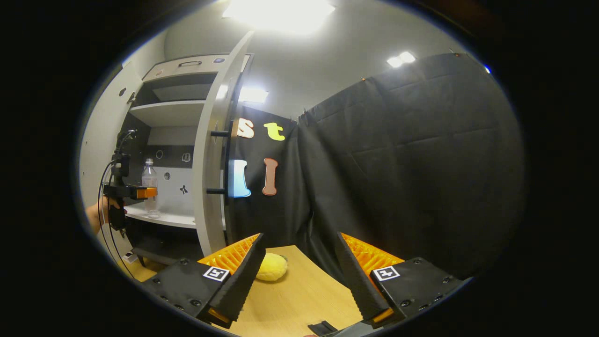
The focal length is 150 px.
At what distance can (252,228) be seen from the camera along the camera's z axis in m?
0.952

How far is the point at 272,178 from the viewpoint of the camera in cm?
112.3

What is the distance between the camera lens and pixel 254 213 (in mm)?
982

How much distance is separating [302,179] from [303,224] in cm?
43.7

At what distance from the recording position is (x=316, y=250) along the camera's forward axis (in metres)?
1.042

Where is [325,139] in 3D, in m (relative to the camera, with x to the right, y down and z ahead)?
(0.208, -0.296, 1.148)

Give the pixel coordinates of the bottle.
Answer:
(149,177)

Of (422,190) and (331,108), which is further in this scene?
(331,108)

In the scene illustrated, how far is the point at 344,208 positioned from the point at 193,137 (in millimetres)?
1036

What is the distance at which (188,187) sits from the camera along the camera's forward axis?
572 millimetres

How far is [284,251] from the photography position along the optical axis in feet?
2.864

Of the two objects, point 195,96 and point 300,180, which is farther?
point 300,180

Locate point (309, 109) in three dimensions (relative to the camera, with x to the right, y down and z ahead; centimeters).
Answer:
(9.6, -69.7, 135.2)

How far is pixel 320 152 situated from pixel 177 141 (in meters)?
1.023

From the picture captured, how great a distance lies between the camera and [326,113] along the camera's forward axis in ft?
3.723

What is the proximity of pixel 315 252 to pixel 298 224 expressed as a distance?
30.3cm

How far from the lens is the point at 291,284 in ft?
1.646

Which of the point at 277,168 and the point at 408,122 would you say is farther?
the point at 277,168
